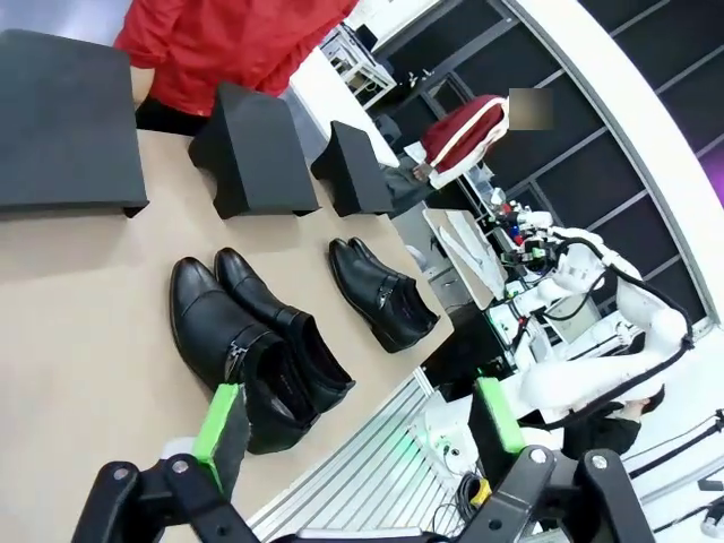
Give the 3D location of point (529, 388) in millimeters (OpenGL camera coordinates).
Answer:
(400, -263, -895)

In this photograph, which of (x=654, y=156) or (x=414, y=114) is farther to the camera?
(x=414, y=114)

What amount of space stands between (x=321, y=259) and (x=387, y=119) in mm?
4159

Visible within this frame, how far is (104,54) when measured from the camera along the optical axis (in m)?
0.419

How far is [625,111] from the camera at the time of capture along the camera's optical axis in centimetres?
354.0

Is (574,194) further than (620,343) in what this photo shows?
Yes

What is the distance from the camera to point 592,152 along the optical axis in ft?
12.879

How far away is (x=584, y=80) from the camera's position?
3.754 metres

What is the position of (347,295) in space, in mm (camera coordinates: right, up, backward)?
(-27, -36, -825)

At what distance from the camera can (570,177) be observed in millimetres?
4101

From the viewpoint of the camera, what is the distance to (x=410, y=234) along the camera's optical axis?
7.372 ft

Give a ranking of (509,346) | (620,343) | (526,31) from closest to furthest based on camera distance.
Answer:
(509,346) → (620,343) → (526,31)

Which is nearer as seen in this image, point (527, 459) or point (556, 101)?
point (527, 459)

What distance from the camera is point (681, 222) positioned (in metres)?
3.376

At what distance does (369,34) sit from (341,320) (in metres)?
4.257

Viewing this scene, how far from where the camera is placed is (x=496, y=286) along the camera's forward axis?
2.384 metres

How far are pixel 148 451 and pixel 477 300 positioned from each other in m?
1.819

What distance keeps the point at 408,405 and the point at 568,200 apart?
13.081ft

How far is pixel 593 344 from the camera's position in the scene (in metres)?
2.777

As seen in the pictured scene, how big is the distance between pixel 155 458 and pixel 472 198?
4411mm

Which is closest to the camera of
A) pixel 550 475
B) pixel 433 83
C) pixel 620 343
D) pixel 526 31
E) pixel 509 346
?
pixel 550 475

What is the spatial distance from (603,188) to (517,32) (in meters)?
2.117

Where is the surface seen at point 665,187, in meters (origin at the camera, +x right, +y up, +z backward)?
(3.231, 0.960, -3.436)
